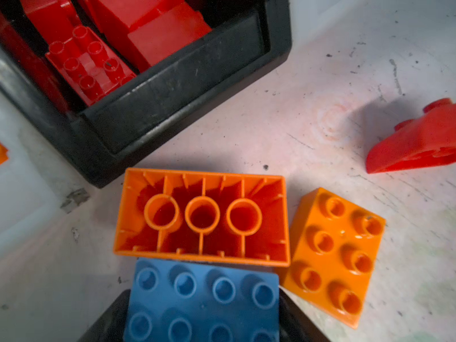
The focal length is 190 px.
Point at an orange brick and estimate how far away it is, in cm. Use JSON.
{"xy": [336, 232], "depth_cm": 8.7}
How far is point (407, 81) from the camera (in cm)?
12.9
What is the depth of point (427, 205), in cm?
10.8
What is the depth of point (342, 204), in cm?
8.7
